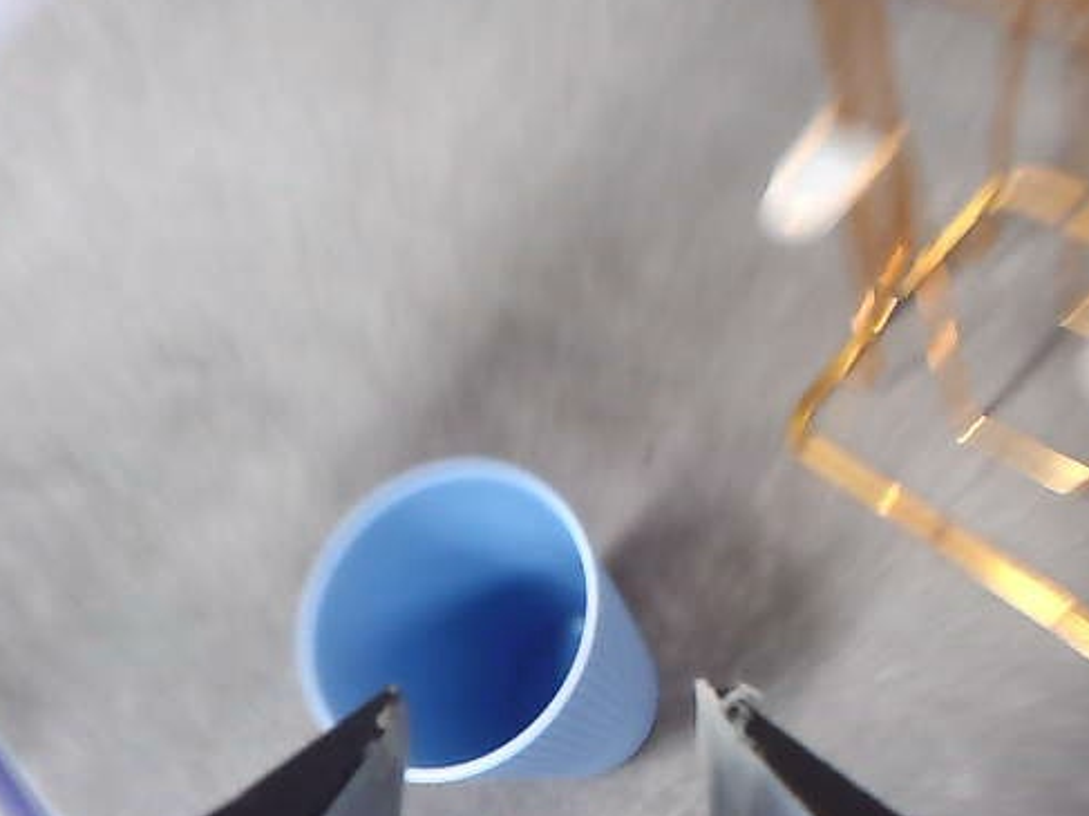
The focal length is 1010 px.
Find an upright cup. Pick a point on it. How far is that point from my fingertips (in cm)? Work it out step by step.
Where the fingertips would meet: at (569, 714), depth ≈ 13.4 cm
Upright cup: at (468, 620), depth ≈ 32.1 cm
Forward = object depth - fingertip depth = 32.1 - 13.4 = 18.7 cm
Right of the fingertips ≈ -3.2 cm
Down from the fingertips ≈ 0.6 cm
Total distance = √(forward² + right² + down²) = √(18.7² + (-3.2)² + 0.6²) = 19.0 cm
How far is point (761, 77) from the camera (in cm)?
41.9
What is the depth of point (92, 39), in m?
0.592
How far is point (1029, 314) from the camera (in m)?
0.341
